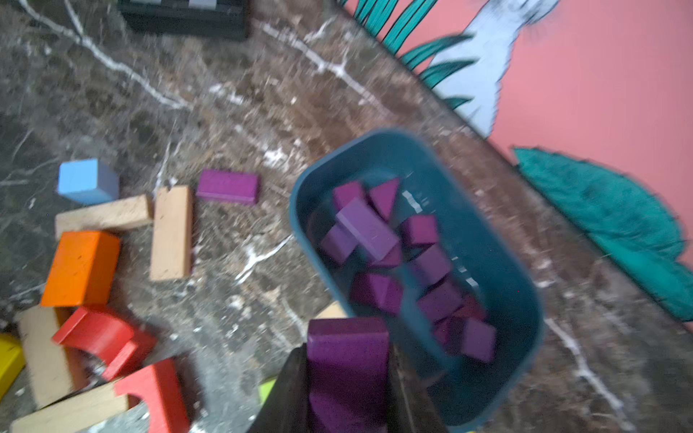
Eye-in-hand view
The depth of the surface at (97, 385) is 20.8 centimetres.
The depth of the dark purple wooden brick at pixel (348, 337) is 8.3 centimetres.
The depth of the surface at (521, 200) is 33.7 centimetres.
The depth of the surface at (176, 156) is 27.8 centimetres.
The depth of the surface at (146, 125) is 28.2 centimetres.
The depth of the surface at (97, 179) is 22.9 centimetres.
